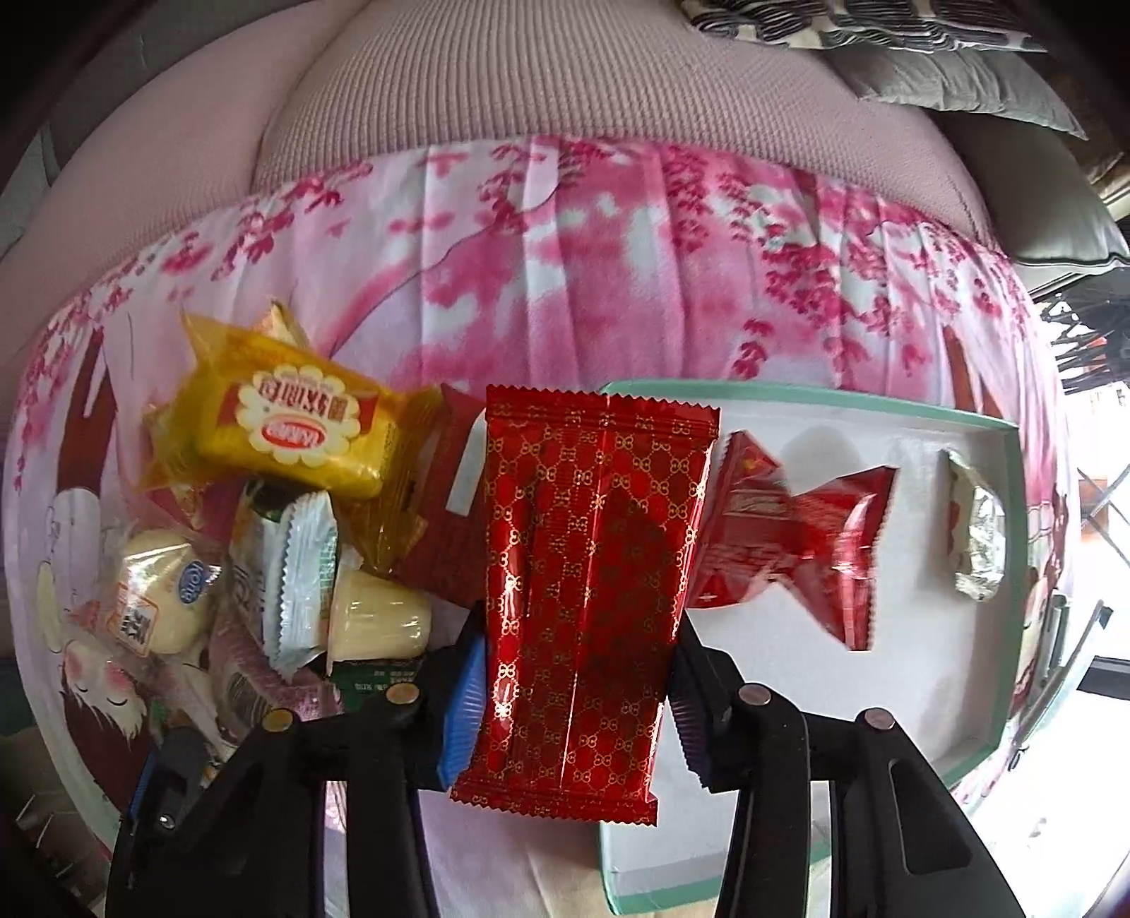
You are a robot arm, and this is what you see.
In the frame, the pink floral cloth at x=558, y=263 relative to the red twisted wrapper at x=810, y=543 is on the left.
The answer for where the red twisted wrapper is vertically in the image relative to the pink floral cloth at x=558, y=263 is down.
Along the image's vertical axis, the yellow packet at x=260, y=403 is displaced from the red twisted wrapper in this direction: up.
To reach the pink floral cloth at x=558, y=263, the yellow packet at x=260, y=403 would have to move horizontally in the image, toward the right.
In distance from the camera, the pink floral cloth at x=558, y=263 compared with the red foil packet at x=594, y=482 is farther.
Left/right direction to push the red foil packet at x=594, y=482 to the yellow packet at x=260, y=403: left.
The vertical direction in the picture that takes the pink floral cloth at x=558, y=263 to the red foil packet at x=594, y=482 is down.
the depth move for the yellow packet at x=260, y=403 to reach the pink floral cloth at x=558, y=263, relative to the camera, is farther
